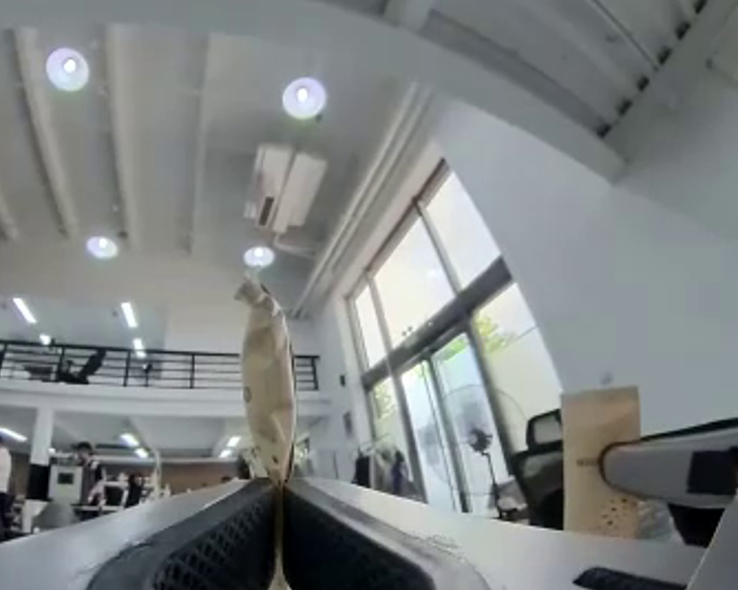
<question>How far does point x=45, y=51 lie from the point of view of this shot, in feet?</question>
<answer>about 8.9 ft</answer>
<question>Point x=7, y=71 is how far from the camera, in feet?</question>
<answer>about 8.3 ft</answer>
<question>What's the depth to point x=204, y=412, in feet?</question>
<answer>about 17.4 ft</answer>
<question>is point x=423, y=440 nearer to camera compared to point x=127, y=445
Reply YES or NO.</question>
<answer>YES</answer>
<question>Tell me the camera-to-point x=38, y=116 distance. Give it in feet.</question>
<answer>about 10.6 ft</answer>
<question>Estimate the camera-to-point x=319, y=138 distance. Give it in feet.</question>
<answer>about 17.1 ft</answer>
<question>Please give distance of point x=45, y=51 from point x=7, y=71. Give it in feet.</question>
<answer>about 2.3 ft</answer>
